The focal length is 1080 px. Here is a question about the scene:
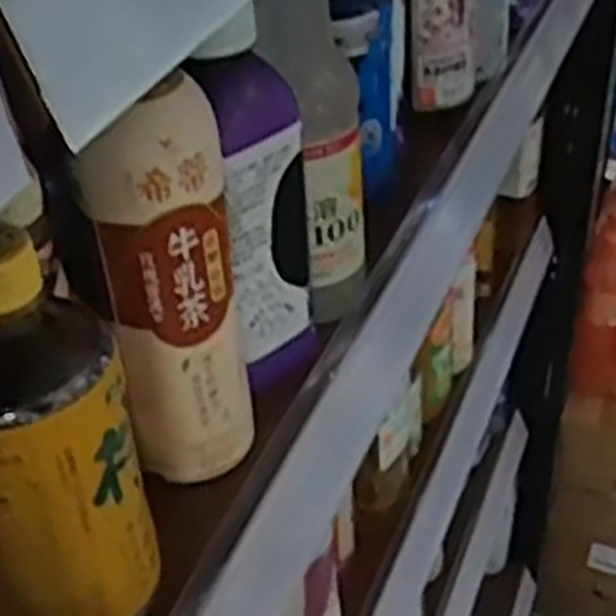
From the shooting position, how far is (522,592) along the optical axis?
1.65 metres

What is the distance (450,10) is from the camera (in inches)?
28.36

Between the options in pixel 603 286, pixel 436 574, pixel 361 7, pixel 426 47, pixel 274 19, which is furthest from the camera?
pixel 603 286

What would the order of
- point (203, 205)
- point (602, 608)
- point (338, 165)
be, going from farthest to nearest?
point (602, 608) > point (338, 165) > point (203, 205)

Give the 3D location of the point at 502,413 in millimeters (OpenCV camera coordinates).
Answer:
(255, 139, 1405)

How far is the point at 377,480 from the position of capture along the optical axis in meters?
0.85

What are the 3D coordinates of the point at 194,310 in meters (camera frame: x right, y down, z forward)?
(-0.045, 0.001, 0.434)

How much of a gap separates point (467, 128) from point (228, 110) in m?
0.36

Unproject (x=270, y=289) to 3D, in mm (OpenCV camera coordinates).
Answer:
(-18, -9, 508)

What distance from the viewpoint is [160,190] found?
0.40 metres

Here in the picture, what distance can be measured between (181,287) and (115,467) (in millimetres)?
87

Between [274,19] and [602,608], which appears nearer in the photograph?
[274,19]

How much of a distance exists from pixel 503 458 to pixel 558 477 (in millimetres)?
162

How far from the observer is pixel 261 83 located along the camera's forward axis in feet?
1.57

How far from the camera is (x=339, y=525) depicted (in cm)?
80.3

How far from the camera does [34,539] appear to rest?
0.36m

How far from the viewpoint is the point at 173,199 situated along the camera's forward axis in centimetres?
40.2

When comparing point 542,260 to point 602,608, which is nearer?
point 542,260

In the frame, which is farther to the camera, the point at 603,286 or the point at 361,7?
the point at 603,286

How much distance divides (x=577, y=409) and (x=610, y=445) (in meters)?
0.07

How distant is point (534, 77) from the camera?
37.10 inches

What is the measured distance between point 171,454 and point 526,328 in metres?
0.96

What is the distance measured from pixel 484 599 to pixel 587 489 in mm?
228
